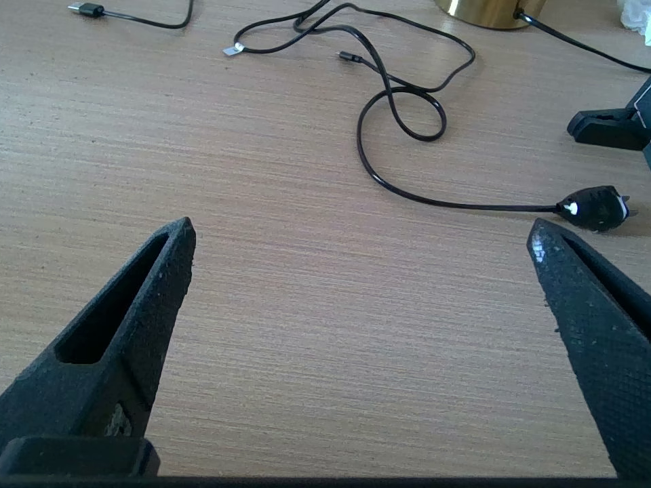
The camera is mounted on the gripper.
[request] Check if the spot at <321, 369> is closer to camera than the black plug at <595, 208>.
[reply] Yes
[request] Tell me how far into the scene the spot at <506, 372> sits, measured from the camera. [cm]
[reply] 24.4 cm
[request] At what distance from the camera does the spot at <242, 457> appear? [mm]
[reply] 211 mm
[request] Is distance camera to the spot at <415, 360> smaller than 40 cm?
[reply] Yes
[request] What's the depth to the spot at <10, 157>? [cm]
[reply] 30.5 cm
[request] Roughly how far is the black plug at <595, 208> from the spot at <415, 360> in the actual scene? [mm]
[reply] 166 mm
